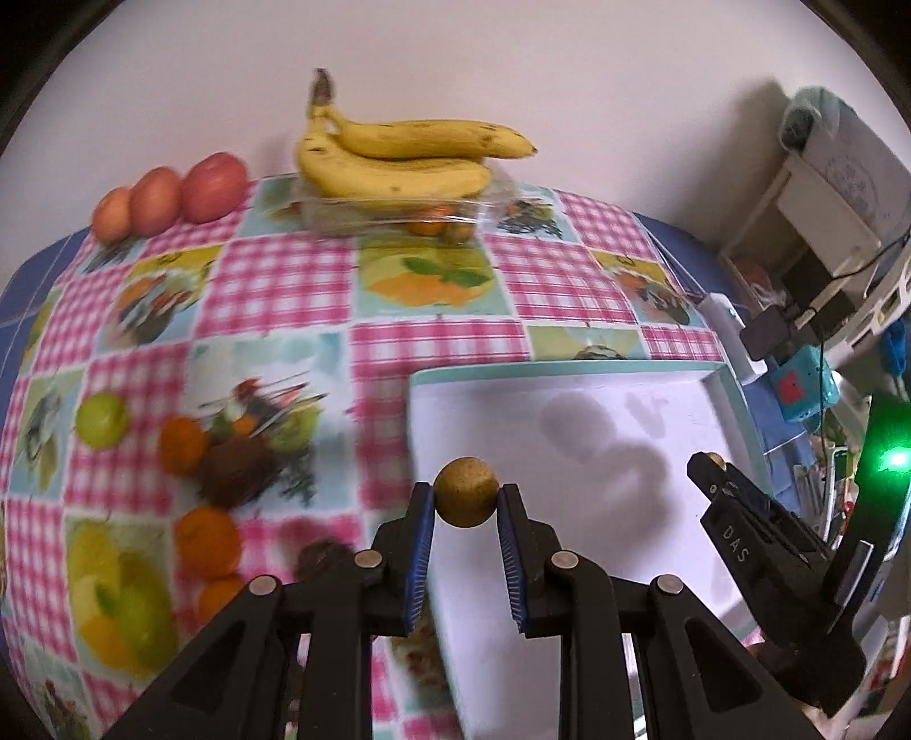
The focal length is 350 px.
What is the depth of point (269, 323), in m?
0.213
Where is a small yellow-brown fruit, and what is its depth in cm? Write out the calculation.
Pixel: (466, 486)
Edges: (463, 457), (470, 527)
Apparent size = √((470 − 463)² + (527 − 457)²) = 70 px
Real size ≈ 2.4 cm
Depth = focal length × real size ÷ apparent size = 350 × 2.4 ÷ 70 = 12.0 cm
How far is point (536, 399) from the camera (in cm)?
22.8
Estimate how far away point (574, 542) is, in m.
0.190
